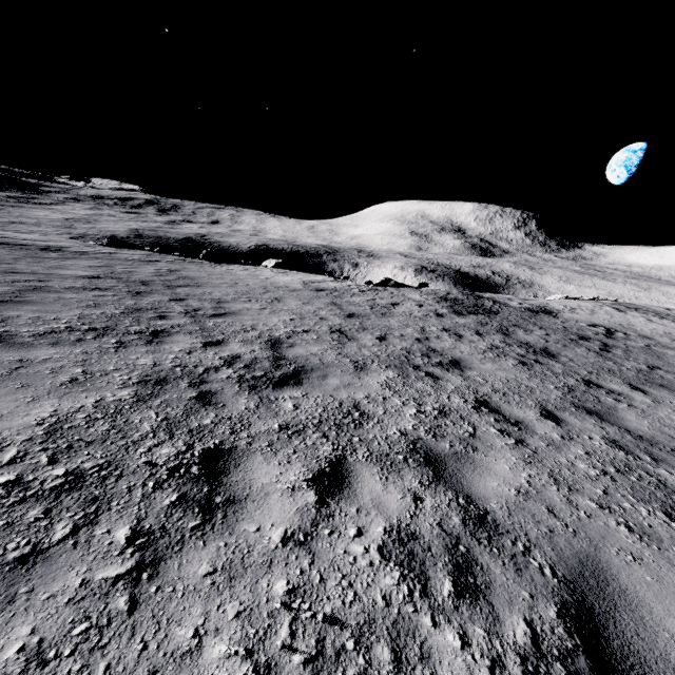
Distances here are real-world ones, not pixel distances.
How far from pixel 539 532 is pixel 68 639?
3106 mm

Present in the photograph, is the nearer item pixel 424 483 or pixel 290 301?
pixel 424 483

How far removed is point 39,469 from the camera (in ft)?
8.23

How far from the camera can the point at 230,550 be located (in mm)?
2129

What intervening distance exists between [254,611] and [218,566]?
352 mm

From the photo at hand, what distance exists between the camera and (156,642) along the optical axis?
1585 millimetres

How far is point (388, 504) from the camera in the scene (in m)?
2.77

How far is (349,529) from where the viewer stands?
2445 millimetres

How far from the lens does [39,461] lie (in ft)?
8.50

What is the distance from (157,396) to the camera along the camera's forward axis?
3928 millimetres

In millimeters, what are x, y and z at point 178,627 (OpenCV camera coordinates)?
(-782, 1427, 1663)

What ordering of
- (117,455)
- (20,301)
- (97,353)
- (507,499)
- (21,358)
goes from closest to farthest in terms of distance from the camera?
(117,455) < (507,499) < (21,358) < (97,353) < (20,301)

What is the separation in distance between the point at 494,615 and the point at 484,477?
4.92 feet

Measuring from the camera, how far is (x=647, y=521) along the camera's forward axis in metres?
3.11

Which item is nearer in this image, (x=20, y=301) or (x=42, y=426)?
(x=42, y=426)

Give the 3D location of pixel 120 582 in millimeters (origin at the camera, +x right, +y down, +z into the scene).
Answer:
(-1173, 1327, 1826)

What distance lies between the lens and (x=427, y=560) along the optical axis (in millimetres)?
2291

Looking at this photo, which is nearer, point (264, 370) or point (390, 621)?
point (390, 621)

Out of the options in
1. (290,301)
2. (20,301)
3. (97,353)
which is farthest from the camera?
(290,301)

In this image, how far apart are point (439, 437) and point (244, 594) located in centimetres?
279

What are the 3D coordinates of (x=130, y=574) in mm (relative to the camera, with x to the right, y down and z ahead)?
(-1154, 1318, 1879)

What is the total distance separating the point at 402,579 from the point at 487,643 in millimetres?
519

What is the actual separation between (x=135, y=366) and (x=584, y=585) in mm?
5163
